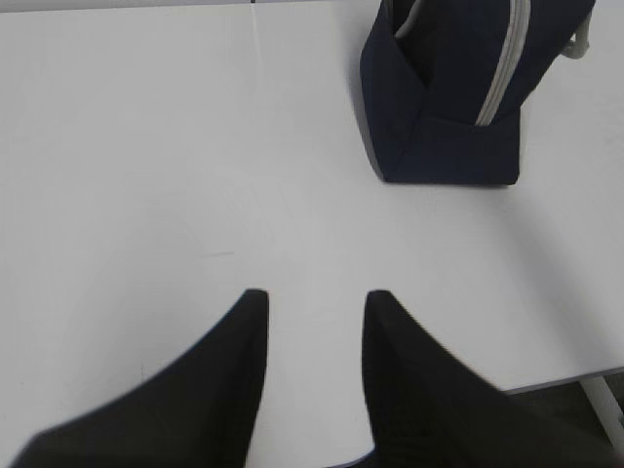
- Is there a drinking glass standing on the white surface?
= No, there is no drinking glass on the white surface.
- Looking at this photo, what's the depth of the lunch bag at [448, 97], in centimetres?
= 39.9
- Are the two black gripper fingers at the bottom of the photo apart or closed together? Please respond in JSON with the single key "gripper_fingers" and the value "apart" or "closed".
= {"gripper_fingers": "apart"}
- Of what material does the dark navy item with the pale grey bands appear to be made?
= Woven fabric
